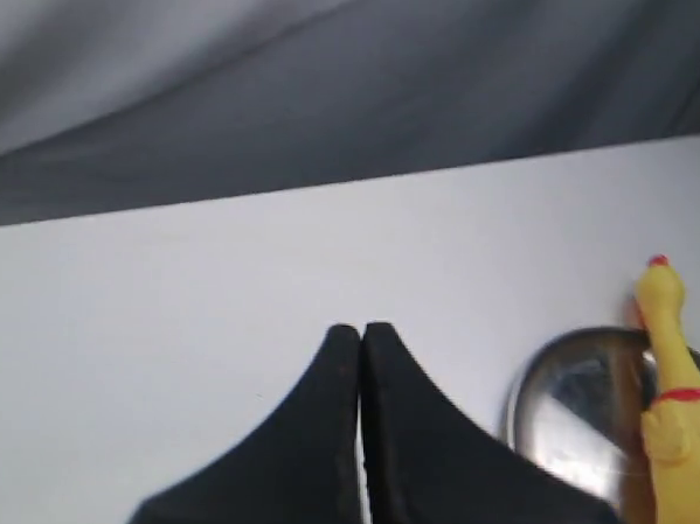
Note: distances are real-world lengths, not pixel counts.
Straight-line distance, the spot at pixel 276,222 to the spot at pixel 590,372: 32.9cm.
In this image, the depth of the spot at pixel 167,249 is roughly 54.7cm.
The depth of the spot at pixel 276,222 is 58.6cm.
Of the spot at pixel 230,33 and the spot at pixel 590,372, the more remote from the camera is the spot at pixel 230,33.
Checking the spot at pixel 527,211 against the spot at pixel 497,463, the farther from the camera turns out to be the spot at pixel 527,211.
Relative to the camera, the spot at pixel 263,405 sits at a depth of 47.0cm.
